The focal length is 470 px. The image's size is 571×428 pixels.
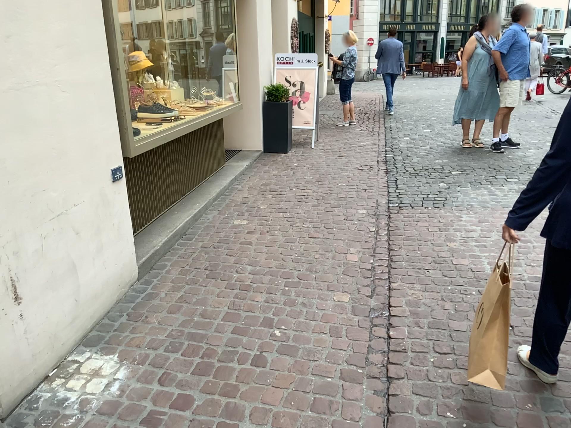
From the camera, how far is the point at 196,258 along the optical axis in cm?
336

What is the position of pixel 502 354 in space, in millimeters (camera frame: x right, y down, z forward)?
(804, 510, 1724)

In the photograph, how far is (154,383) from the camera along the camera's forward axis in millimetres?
2141

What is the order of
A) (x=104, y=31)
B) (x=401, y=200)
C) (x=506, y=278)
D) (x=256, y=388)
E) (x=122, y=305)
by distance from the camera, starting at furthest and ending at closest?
(x=401, y=200) > (x=122, y=305) > (x=104, y=31) > (x=256, y=388) > (x=506, y=278)

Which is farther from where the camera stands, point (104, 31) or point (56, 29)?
point (104, 31)

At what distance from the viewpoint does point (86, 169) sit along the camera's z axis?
2449 mm

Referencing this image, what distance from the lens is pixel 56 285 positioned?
7.27ft

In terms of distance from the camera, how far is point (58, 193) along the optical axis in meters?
2.21

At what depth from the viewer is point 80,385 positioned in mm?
2127

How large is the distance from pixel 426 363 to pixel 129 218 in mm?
1841

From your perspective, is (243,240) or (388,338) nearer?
(388,338)

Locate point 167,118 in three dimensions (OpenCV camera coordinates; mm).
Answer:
(-937, -794, 3920)

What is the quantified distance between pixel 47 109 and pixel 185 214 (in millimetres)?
1963

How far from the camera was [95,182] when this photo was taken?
2543mm

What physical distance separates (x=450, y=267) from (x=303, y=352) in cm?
135

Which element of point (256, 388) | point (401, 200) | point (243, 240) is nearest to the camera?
point (256, 388)

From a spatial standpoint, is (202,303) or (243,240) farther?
(243,240)

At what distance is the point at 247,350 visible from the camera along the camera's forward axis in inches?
93.4

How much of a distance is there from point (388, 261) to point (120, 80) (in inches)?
82.4

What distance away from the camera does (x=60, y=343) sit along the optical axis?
89.2 inches

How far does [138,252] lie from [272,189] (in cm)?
191

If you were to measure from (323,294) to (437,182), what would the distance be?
2.62m

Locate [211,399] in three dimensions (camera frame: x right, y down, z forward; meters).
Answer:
(-0.30, 0.80, 2.05)
